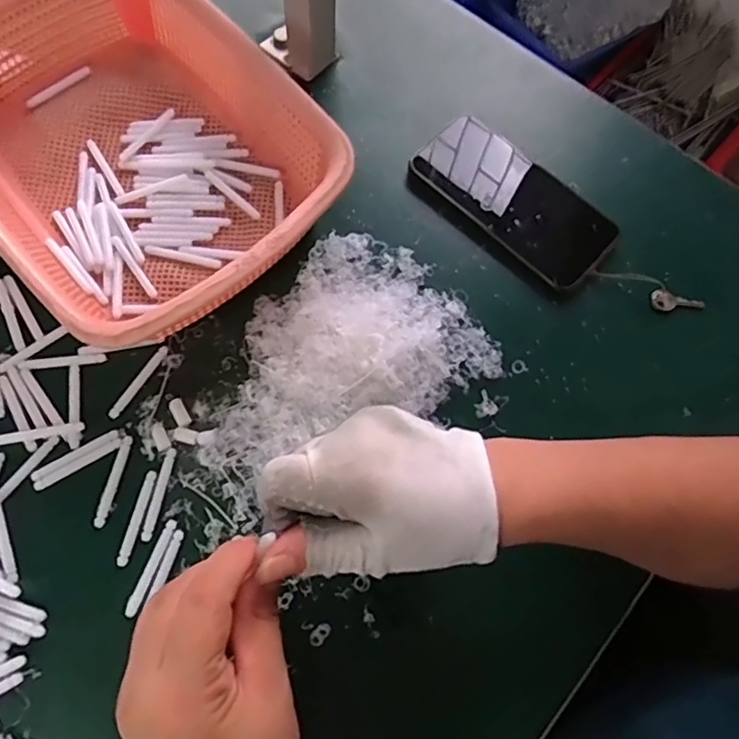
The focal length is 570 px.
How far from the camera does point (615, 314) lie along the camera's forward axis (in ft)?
1.392

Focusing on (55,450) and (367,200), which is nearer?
(55,450)

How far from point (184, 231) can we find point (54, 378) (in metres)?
0.140

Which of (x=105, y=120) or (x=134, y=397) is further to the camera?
(x=105, y=120)

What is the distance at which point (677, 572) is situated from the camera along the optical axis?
343 mm

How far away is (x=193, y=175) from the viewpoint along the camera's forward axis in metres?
0.433

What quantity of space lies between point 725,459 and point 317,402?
238 millimetres

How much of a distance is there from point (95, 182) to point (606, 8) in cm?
110.5

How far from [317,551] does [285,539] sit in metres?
0.016

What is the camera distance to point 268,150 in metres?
0.444

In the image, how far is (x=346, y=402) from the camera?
1.241 ft

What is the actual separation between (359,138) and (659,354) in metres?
0.284

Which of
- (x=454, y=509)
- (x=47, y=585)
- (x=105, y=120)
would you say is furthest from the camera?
(x=105, y=120)

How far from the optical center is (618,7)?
1.107 meters

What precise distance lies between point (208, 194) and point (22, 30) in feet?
0.642

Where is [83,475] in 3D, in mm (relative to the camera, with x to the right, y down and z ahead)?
(-187, 69, 369)

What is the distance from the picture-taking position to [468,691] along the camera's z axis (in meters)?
0.395

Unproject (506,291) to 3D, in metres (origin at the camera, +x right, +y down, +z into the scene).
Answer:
(0.101, -0.058, 0.427)

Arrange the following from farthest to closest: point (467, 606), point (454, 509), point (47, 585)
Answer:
point (467, 606) > point (47, 585) > point (454, 509)

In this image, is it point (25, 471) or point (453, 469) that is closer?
point (453, 469)

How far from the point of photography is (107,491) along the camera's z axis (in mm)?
367

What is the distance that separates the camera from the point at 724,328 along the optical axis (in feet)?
1.400

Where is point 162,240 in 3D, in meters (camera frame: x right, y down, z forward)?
(-0.155, -0.097, 0.418)
